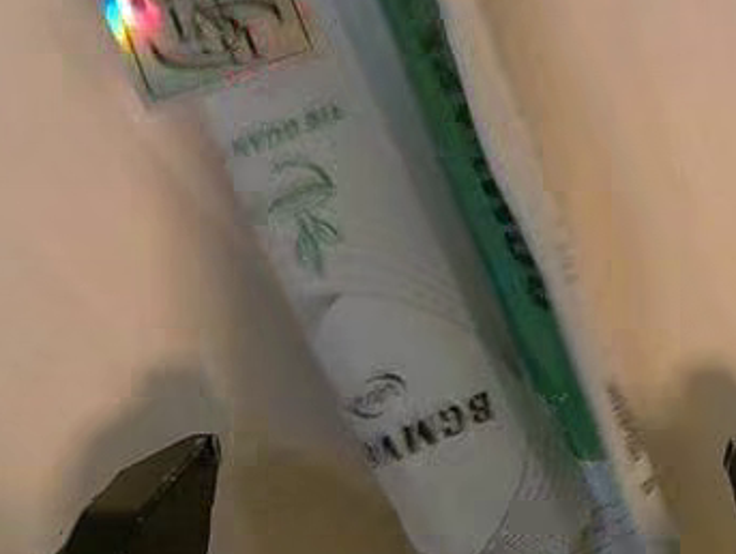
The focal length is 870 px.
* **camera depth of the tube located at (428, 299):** 114 mm.
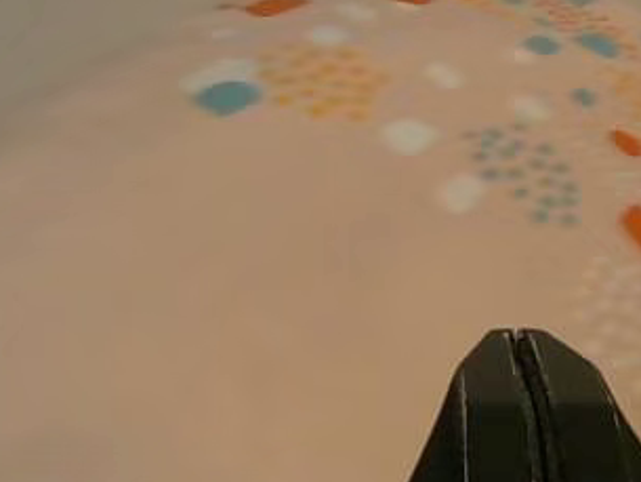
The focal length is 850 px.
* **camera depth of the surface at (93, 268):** 317 mm.
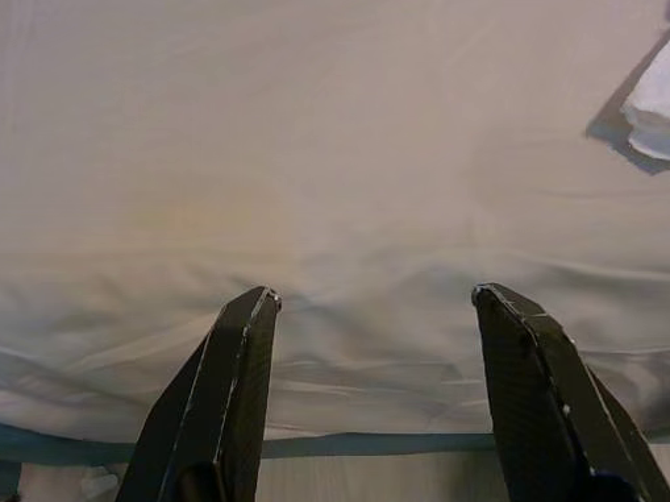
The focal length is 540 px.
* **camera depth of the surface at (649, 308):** 213 mm.
